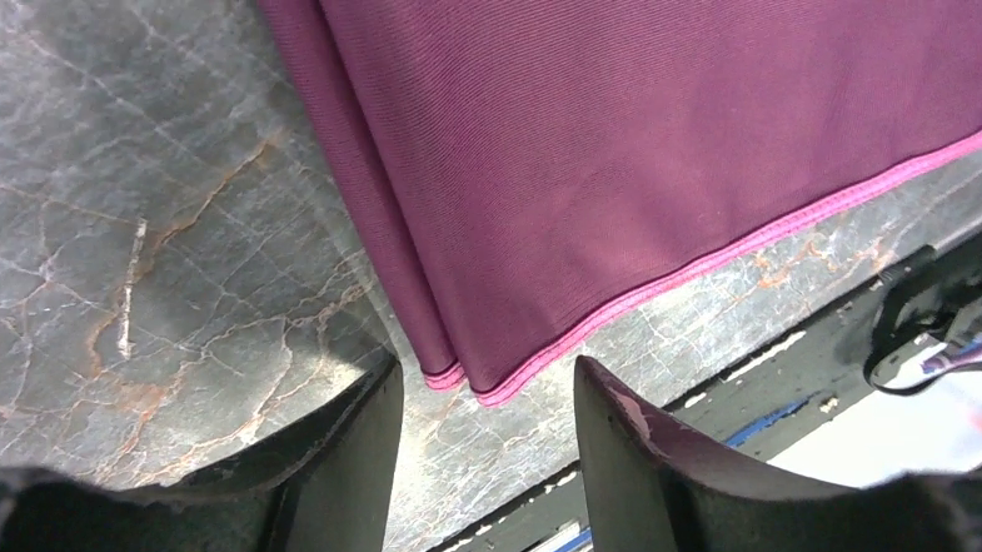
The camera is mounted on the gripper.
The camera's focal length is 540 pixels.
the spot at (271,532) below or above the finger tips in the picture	below
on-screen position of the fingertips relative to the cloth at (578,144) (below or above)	below
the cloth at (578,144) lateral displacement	2.3 centimeters to the right
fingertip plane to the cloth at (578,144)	3.1 centimeters
